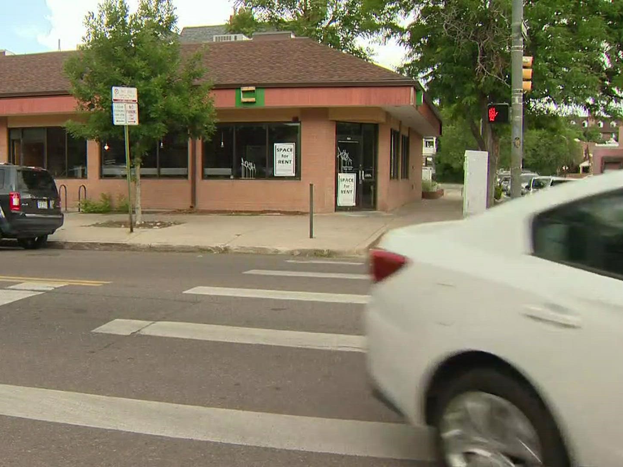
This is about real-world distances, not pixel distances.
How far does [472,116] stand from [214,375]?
19853 millimetres

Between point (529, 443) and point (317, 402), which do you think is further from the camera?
point (317, 402)

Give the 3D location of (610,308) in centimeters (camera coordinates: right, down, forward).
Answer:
(115, 29, 247)

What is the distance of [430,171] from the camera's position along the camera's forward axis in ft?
154

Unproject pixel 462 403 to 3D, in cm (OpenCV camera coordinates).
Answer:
(71, 80, 298)

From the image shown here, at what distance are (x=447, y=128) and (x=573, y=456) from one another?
2594 inches

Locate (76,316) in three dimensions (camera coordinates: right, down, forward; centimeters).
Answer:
(-258, 91, 689)

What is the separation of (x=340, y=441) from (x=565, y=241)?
6.19ft

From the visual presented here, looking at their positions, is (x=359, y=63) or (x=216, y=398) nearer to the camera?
(x=216, y=398)

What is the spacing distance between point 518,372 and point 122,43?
14036 millimetres

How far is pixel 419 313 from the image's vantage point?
318cm

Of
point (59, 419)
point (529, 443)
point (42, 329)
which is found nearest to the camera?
point (529, 443)

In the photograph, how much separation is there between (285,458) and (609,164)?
67086 millimetres

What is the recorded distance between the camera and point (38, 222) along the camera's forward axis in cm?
1303

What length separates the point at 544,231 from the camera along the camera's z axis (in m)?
2.88

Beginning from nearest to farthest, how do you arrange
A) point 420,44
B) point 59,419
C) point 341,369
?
1. point 59,419
2. point 341,369
3. point 420,44

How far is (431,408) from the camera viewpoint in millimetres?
3193

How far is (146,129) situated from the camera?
14.8 m

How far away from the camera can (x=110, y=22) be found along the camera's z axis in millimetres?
14535

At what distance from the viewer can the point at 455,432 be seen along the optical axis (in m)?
3.03

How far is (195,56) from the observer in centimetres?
1555

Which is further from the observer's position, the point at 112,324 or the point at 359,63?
the point at 359,63

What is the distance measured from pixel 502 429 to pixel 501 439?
0.15ft
